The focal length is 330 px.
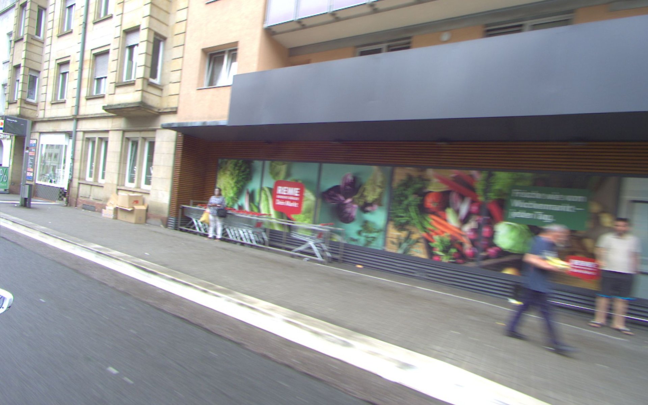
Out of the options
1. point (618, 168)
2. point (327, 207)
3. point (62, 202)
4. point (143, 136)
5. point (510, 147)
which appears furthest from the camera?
point (62, 202)

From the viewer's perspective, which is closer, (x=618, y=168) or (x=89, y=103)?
(x=618, y=168)

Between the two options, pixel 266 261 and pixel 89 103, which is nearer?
pixel 266 261

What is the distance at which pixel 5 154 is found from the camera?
20092mm

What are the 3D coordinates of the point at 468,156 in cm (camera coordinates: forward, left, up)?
(738, -317, 119)

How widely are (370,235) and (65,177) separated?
52.5ft

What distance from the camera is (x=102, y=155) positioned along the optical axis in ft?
47.8

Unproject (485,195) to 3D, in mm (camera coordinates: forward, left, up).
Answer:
(7181, -3461, 325)

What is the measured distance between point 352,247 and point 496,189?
12.1ft

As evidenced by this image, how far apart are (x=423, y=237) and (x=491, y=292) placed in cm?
181

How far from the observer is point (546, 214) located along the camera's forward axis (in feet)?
21.8

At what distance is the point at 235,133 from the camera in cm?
978

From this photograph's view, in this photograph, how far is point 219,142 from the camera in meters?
11.8

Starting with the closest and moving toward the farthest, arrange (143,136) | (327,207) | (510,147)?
(510,147) → (327,207) → (143,136)

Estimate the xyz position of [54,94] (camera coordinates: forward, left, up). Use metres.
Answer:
(16.91, 13.75, 5.72)

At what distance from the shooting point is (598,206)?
20.4 feet

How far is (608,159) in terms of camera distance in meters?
6.12

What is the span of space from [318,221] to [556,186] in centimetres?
561

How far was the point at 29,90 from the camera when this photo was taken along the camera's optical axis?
1893 cm

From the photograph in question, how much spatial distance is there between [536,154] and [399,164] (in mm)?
2854

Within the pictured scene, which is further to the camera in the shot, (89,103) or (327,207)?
(89,103)

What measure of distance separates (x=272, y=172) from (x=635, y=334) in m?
8.97

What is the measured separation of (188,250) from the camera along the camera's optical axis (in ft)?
26.8
